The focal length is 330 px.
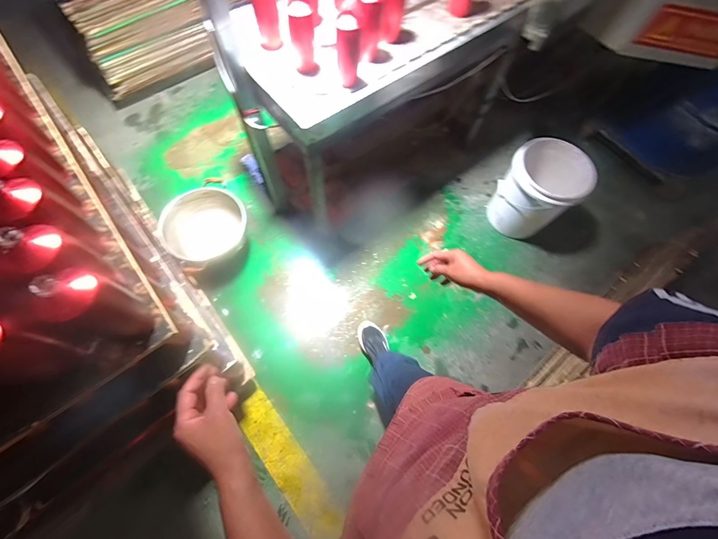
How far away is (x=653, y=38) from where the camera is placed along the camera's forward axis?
4.238ft

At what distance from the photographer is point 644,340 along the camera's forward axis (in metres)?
0.26

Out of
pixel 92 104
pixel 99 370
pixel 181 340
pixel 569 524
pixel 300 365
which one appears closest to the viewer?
pixel 569 524

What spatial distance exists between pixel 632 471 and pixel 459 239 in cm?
146.0

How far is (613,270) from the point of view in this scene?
4.890ft

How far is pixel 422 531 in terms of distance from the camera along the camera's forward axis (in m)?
0.25

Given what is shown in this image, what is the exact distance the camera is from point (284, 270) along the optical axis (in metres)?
1.49

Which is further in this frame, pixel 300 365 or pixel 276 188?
pixel 276 188

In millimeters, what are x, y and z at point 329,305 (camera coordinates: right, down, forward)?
(-129, 157, 1435)

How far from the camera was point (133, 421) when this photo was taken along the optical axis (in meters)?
1.07

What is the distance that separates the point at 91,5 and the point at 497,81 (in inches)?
70.71

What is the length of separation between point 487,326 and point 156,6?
2.03 metres

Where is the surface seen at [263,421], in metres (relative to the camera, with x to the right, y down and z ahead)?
(-0.360, 0.575, 1.242)

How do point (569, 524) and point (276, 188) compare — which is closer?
point (569, 524)

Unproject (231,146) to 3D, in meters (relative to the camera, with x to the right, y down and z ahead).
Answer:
(-0.677, -0.650, 1.740)

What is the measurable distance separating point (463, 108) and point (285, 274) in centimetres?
126.9

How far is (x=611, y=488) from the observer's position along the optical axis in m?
0.18

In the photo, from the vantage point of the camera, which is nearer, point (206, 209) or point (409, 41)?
point (409, 41)

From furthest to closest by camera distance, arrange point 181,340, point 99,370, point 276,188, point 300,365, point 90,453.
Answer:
point 276,188 > point 300,365 > point 90,453 > point 181,340 > point 99,370

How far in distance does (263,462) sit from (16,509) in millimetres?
634

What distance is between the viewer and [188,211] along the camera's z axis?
4.563ft

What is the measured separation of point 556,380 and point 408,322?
0.56 m

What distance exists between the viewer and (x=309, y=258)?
1516 millimetres
